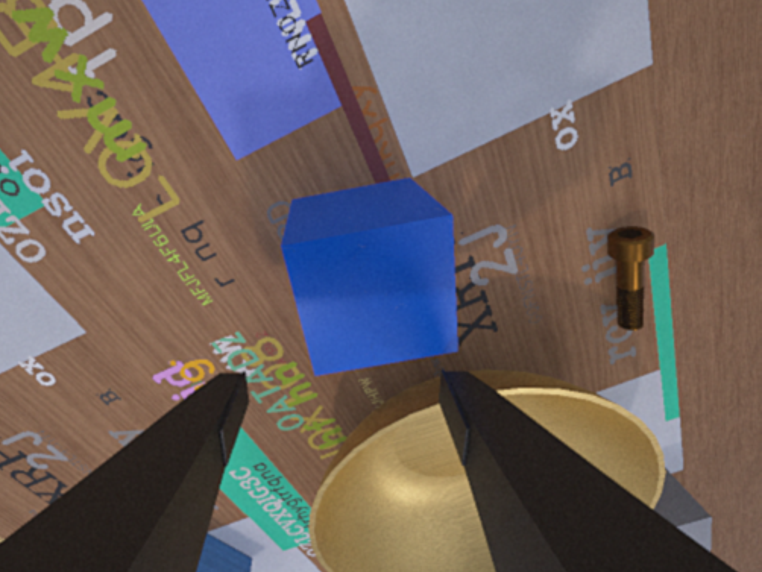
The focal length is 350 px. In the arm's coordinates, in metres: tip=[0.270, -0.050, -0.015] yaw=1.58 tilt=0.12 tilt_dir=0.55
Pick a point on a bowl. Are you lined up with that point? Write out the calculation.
Bowl: pixel (422, 495)
Where the gripper would land: (335, 300)
Error right in the picture ~ 0.061 m
Error up in the picture ~ -0.166 m
Picture right, in the arm's axes = (cos(yaw), sin(yaw)) = (cos(1.58), sin(1.58)) = (-0.009, 1.000)
Picture up, in the arm's axes = (-sin(yaw), cos(yaw)) = (-1.000, -0.009)
Move = error right * picture right + error up * picture up = 0.061 * (-0.009, 1.000) + (-0.166) * (-1.000, -0.009) = (0.165, 0.062) m
New position = tip + move = (0.270, -0.050) + (0.165, 0.062) = (0.435, 0.012) m
Distance to move = sqrt(0.165**2 + 0.062**2) = 0.176 m
Lined up (within 0.02 m)? 0.176 >= 0.02, so no
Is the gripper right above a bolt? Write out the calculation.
Bolt: pixel (630, 272)
Where the gripper would land: (335, 300)
Error right in the picture ~ 0.152 m
Error up in the picture ~ 0.019 m
Picture right, in the arm's axes = (cos(yaw), sin(yaw)) = (cos(1.58), sin(1.58)) = (-0.009, 1.000)
Picture up, in the arm's axes = (-sin(yaw), cos(yaw)) = (-1.000, -0.009)
Move = error right * picture right + error up * picture up = 0.152 * (-0.009, 1.000) + 0.019 * (-1.000, -0.009) = (-0.020, 0.152) m
New position = tip + move = (0.270, -0.050) + (-0.020, 0.152) = (0.250, 0.102) m
Distance to move = sqrt((-0.020)**2 + 0.152**2) = 0.153 m
Lined up (within 0.02 m)? 0.153 >= 0.02, so no
